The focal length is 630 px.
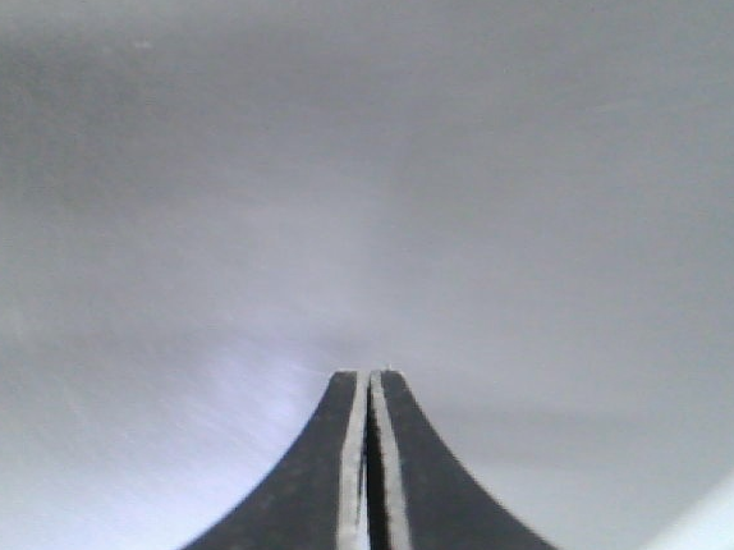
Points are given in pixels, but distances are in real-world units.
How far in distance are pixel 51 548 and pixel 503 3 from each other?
0.212 m

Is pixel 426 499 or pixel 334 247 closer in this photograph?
pixel 426 499

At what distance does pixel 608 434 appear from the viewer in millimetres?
198

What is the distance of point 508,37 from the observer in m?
0.125

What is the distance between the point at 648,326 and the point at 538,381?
34 mm

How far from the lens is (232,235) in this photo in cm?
14.9

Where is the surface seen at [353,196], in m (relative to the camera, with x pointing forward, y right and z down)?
(0.145, -0.003, -0.018)

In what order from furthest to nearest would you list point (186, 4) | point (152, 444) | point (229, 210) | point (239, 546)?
point (152, 444) → point (229, 210) → point (186, 4) → point (239, 546)

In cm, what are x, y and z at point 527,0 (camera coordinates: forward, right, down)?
(12.1, 3.1, -5.3)

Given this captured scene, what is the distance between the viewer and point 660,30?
125 mm

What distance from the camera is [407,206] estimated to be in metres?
0.147

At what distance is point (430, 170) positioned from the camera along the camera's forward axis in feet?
0.465

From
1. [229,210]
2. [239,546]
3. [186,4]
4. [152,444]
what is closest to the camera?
[239,546]

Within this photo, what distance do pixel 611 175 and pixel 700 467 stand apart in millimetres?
120

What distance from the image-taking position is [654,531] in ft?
0.742

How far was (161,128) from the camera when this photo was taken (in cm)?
13.2

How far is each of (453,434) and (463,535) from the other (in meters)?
0.127

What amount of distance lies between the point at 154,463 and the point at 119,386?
33mm

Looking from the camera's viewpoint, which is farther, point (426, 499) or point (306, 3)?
point (306, 3)

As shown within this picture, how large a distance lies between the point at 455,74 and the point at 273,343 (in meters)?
0.084

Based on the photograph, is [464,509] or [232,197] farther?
[232,197]

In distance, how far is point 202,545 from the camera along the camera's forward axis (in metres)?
0.065

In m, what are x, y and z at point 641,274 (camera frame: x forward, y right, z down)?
(0.162, 0.071, 0.000)
